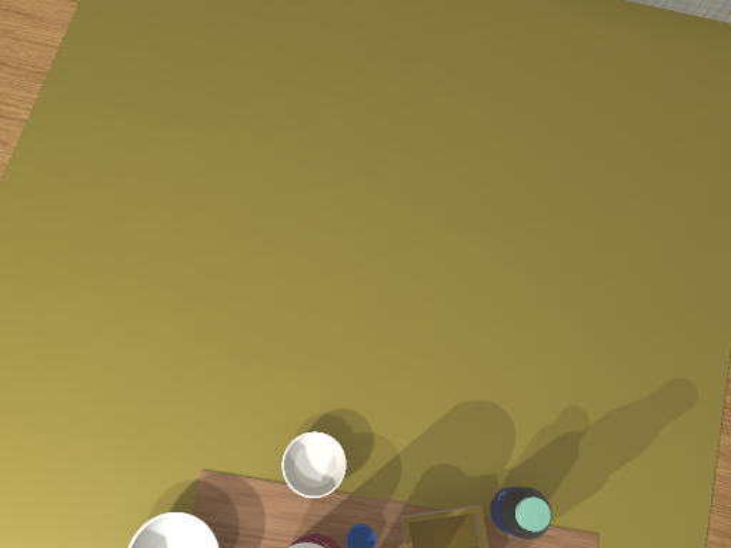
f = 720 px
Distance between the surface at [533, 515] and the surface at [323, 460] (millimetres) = 230
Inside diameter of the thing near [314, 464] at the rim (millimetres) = 63
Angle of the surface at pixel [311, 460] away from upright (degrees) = 90
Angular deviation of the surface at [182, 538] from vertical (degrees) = 87
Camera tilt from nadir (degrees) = 16
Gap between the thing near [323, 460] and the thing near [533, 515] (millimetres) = 157
